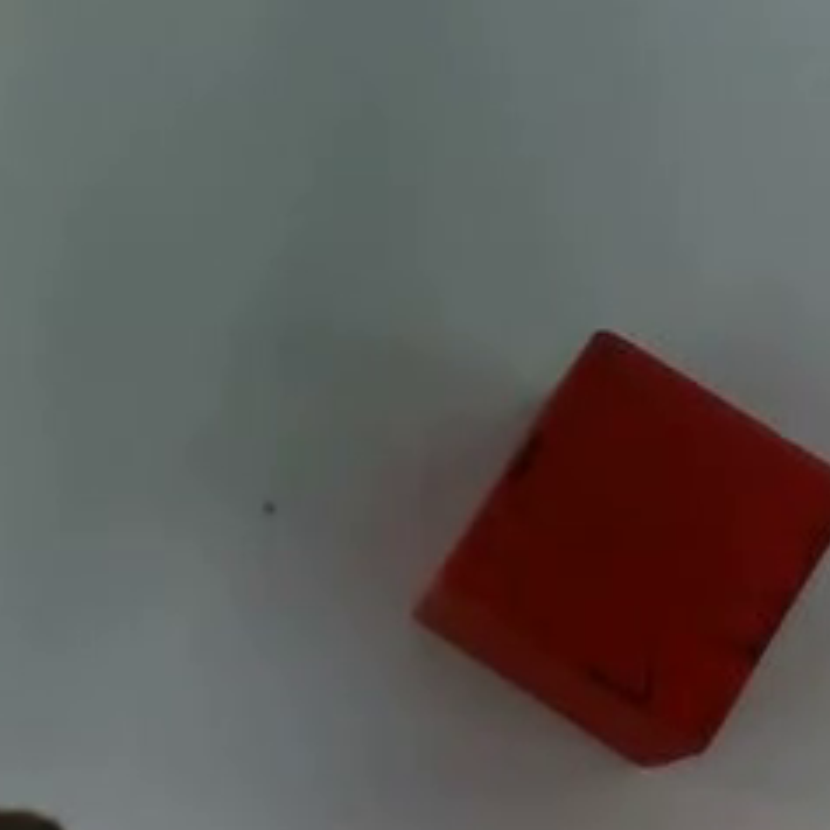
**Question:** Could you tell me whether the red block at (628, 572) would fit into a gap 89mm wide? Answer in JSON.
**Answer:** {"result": true}

